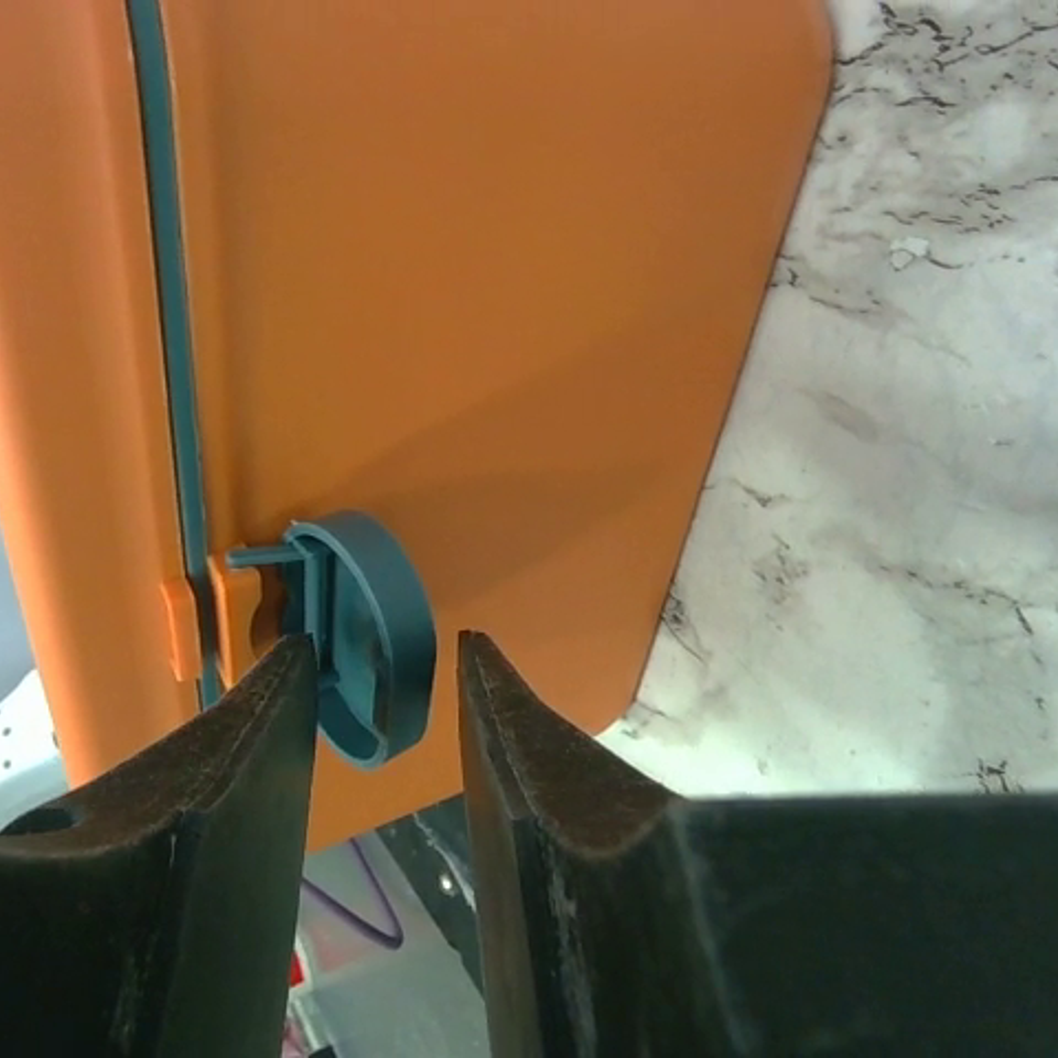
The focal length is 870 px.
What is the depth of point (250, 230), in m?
0.13
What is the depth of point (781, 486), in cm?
19.4
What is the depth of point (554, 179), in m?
0.14
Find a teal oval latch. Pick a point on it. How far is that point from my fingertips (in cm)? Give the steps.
Where the fingertips would meet: pixel (384, 648), depth: about 14.9 cm
Teal oval latch: pixel (353, 585), depth: about 14.5 cm
Forward = object depth - fingertip depth = 14.5 - 14.9 = -0.4 cm
Right of the fingertips: about -0.5 cm
Down from the fingertips: about -1.1 cm
Straight-line distance = sqrt(forward^2 + right^2 + down^2) = sqrt((-0.4)^2 + (-0.5)^2 + (-1.1)^2) = 1.3 cm
